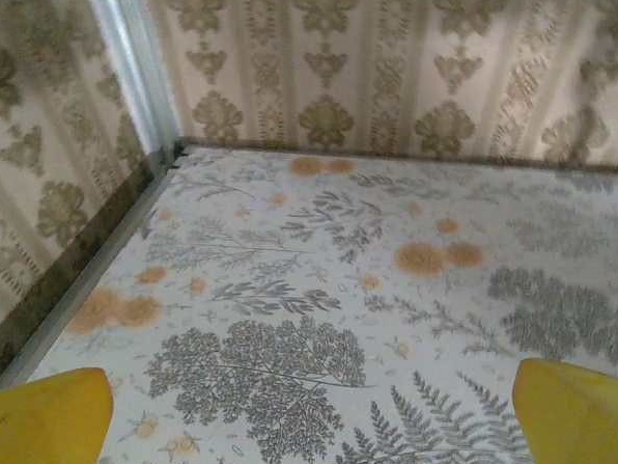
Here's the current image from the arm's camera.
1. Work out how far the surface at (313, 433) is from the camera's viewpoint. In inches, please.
9.9
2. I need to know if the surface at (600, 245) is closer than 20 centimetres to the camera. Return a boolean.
False
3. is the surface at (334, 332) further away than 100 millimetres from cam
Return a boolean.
True
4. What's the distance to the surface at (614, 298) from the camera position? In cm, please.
31.9
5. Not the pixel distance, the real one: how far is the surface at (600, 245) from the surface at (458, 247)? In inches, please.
5.0
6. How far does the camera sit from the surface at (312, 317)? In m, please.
0.318
